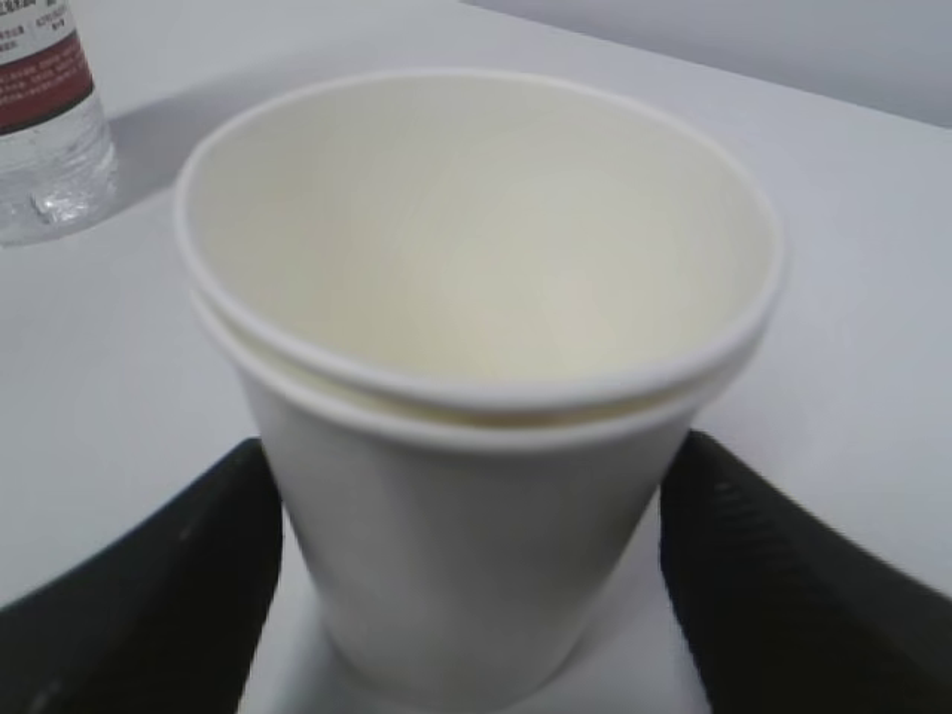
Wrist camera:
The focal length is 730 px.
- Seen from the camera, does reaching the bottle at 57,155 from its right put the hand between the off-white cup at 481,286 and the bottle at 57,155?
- Yes.
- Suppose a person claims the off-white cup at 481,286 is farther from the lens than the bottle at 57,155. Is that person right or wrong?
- Wrong.
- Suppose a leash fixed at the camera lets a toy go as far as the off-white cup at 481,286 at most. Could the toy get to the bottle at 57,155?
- No.
